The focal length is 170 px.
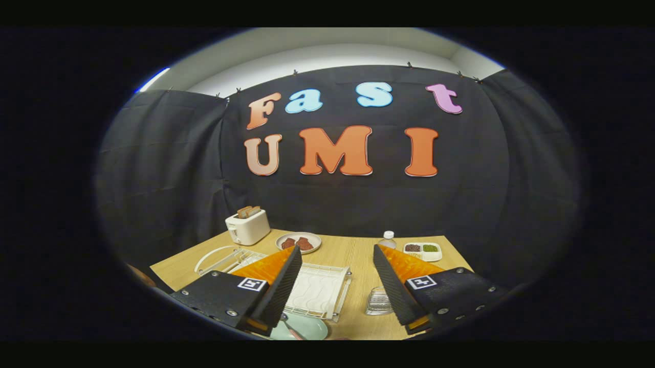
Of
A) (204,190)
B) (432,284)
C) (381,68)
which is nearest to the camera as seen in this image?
(432,284)

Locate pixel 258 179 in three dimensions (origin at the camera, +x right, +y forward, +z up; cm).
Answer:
(-41.3, 87.9, 7.1)

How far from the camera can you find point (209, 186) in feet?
2.972

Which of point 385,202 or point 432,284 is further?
point 385,202

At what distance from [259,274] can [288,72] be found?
41.40 inches

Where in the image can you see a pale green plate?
[309,328]

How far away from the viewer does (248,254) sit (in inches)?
22.71

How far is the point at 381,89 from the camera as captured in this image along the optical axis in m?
0.601

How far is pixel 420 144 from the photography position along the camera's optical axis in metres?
0.618

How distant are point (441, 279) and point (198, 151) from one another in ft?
3.992

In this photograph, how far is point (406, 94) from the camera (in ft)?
1.897

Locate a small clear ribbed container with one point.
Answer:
[379, 301]

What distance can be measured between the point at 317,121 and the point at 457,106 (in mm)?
691

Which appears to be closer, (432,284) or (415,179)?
(432,284)

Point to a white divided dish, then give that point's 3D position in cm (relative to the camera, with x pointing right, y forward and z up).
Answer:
(422,250), at (35.9, 55.9, -27.2)

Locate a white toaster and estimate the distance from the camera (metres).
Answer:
(248, 227), 0.627 metres

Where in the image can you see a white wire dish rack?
(320,289)

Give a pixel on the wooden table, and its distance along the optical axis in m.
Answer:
(358, 256), 0.598 m

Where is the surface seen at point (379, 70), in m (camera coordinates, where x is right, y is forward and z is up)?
(0.228, 0.575, 0.656)

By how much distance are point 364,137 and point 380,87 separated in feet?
0.988

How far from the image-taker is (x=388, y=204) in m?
0.707

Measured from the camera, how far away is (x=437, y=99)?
1.779 feet

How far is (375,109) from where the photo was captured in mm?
635
